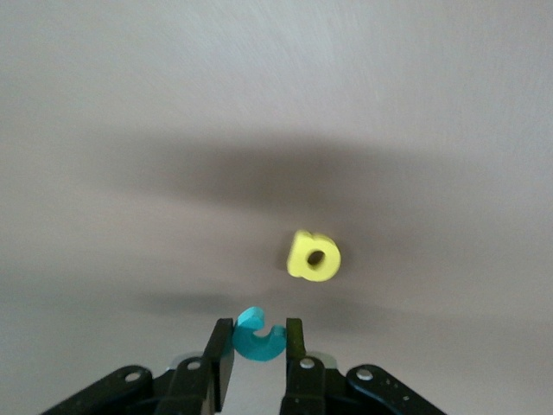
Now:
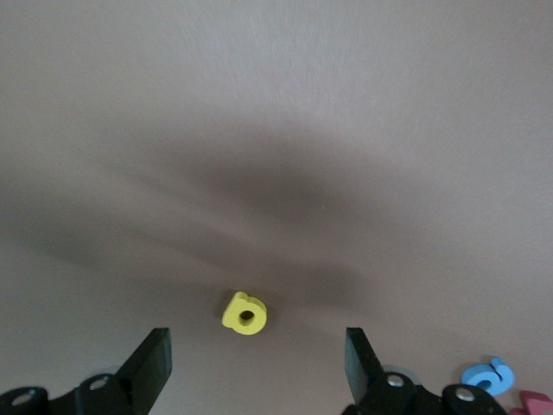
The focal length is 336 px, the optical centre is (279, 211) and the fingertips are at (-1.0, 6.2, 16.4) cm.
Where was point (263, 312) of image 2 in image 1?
[334, 249]
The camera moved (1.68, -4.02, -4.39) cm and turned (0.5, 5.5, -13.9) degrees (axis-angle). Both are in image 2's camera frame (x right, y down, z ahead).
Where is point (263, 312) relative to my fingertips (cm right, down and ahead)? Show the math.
In image 1: (334, 249)
Lens distortion: small
Without the rotation = (334, 249) rotated by (-0.5, -5.5, 13.9) degrees = (291, 260)
Shift in y = 260 - 312 = -52 px
Pixels from centre = 260 - 211 = 49 px
Depth = (focal length * move down - pixels from centre * move ahead) / shift = (336 * (-4.02) - 49 * (-4.39)) / (-52) = (-1350.72 - (-215.11)) / (-52) = -1135.61 / (-52) = 21.8 cm
Right of the camera = (x - centre x) * depth / focal length = (263 - 279) * 21.8 / 336 = -1.0 cm
Down from the camera = (y - centre y) * depth / focal length = (312 - 211) * 21.8 / 336 = 6.6 cm
From the fingertips = (right, down, depth) - fingertips = (-1.0, 6.6, 21.8) - (-1.0, 6.2, 16.4) = (0.0, 0.4, 5.4) cm
Would the fingertips close on that exact spot? no
